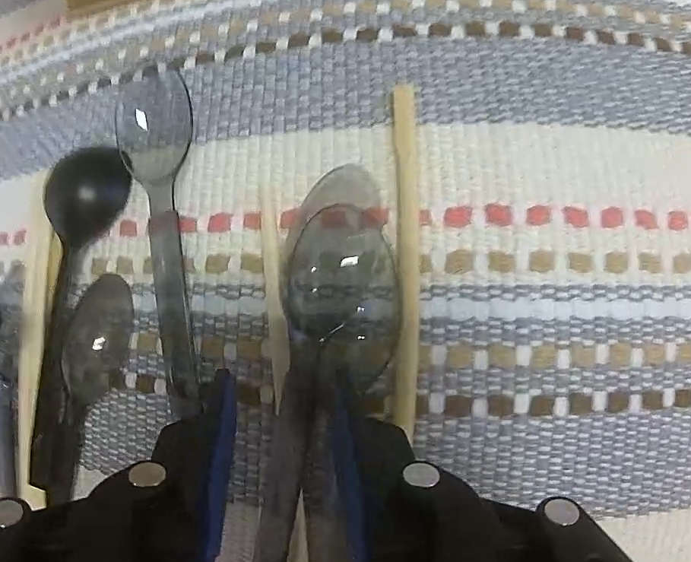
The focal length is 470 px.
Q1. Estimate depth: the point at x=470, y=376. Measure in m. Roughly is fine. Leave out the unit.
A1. 0.13

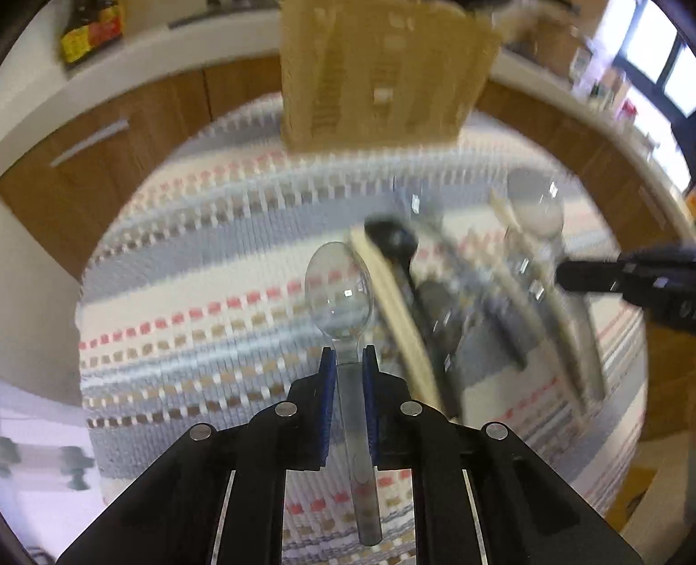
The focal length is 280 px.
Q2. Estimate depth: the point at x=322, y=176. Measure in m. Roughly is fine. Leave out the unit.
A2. 0.21

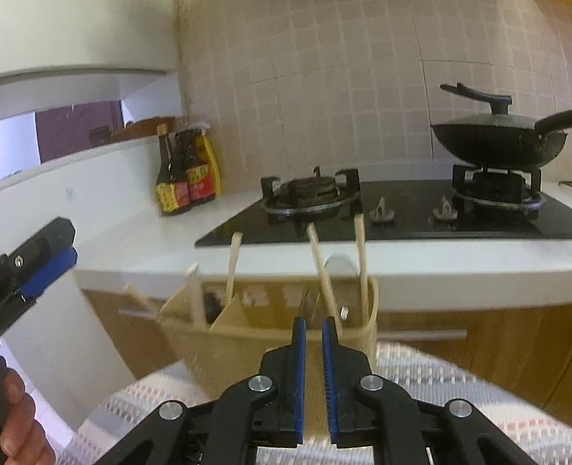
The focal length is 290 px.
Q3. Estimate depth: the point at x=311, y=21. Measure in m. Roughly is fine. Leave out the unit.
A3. 0.71

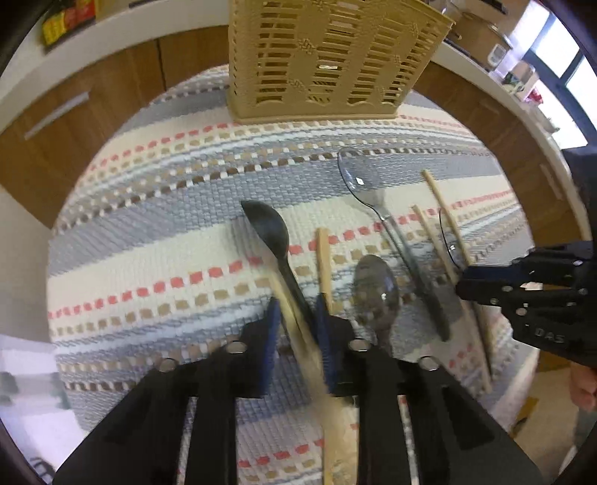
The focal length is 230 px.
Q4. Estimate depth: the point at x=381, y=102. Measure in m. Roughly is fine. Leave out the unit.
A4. 0.19

